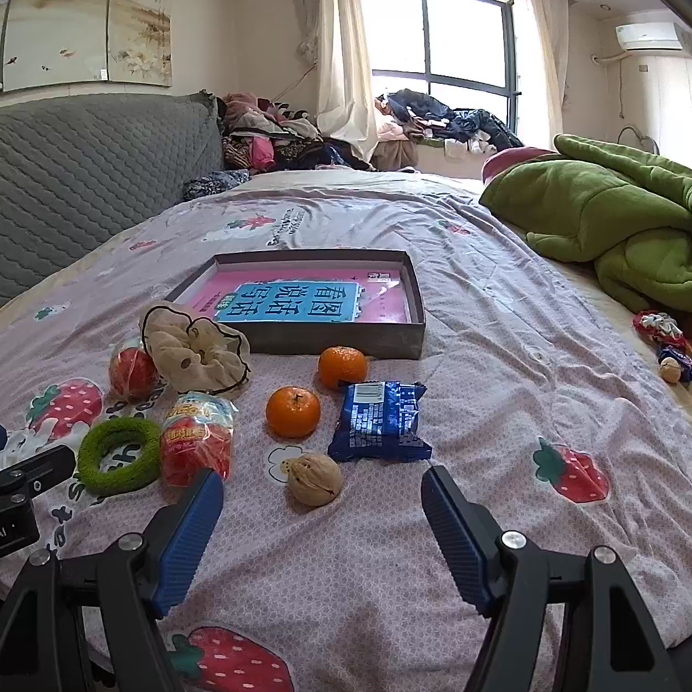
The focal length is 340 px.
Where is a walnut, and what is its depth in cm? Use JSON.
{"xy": [314, 481], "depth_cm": 19.5}
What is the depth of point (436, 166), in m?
2.35
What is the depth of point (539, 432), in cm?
22.4
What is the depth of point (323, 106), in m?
1.96
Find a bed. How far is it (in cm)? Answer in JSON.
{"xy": [494, 382], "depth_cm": 27.9}
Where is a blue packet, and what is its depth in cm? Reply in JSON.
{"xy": [377, 421], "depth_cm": 22.5}
